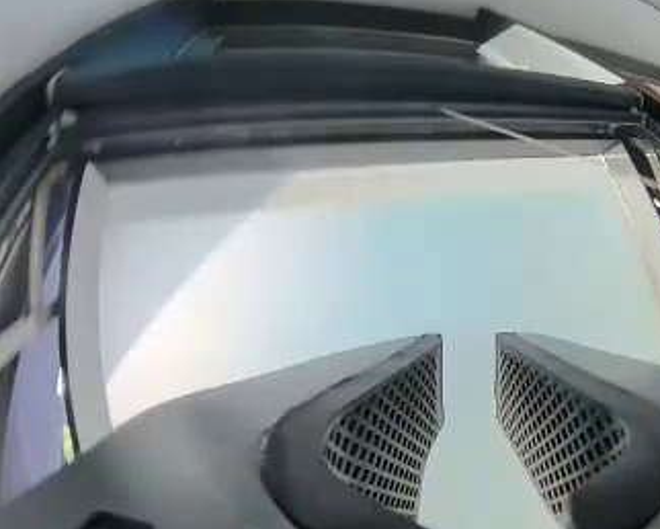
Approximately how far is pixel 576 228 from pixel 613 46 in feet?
4.472

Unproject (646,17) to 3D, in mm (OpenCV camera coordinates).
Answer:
(1378, -1128, 608)

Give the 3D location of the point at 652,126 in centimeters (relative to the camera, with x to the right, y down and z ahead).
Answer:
(51.3, -20.8, 28.3)

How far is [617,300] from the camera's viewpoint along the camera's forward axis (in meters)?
0.327

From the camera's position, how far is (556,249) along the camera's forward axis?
348mm

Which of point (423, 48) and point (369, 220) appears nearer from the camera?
point (369, 220)

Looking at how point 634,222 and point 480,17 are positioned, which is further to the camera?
point 480,17

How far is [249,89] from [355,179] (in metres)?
0.157

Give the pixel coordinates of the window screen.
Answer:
(333, 87)

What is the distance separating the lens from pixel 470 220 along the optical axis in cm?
36.0

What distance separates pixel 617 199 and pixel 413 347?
1.760 feet

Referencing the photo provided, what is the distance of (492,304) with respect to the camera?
33.4cm

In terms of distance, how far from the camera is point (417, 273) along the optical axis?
1.132 ft

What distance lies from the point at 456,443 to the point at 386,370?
0.923ft

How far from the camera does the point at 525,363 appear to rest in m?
0.083

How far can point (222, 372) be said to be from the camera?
325mm

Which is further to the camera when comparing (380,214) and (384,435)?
(380,214)

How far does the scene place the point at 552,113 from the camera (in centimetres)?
31.6
